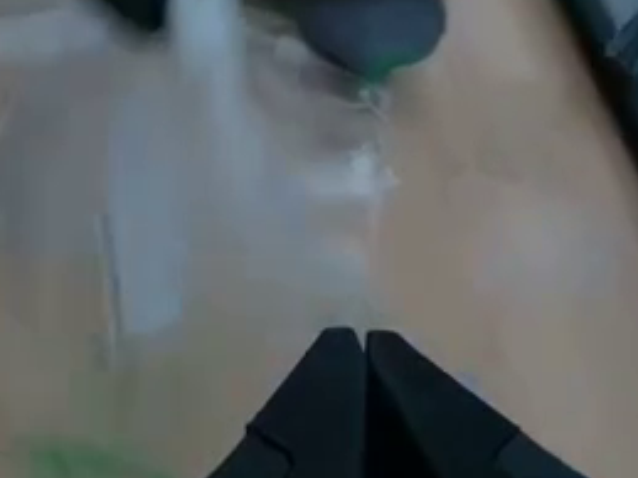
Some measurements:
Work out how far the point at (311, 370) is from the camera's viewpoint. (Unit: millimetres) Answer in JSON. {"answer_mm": 90}
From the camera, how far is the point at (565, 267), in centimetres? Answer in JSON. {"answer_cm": 38.7}
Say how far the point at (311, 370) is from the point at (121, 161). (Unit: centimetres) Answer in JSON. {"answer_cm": 25.1}
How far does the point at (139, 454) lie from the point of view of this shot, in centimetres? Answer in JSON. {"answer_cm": 26.2}
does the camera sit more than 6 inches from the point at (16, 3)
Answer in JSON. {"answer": true}
